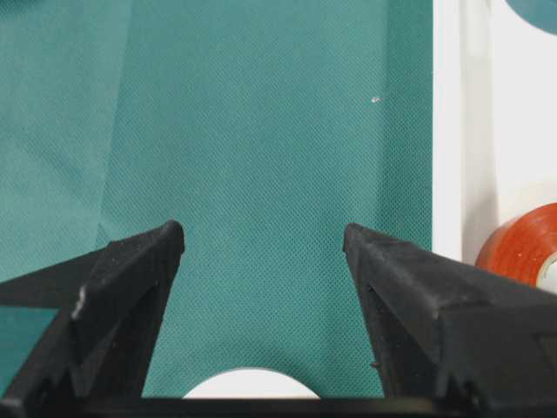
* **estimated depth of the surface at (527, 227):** 23.0 cm
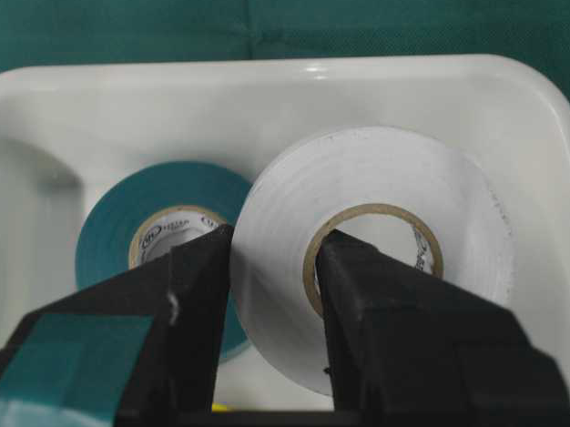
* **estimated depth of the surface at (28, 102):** 20.3 cm
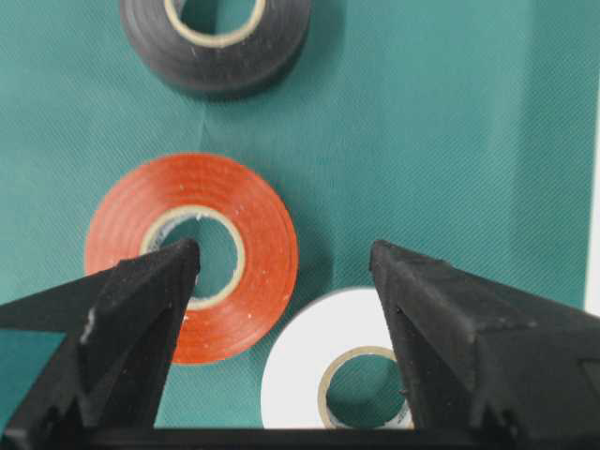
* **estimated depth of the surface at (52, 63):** 23.7 cm
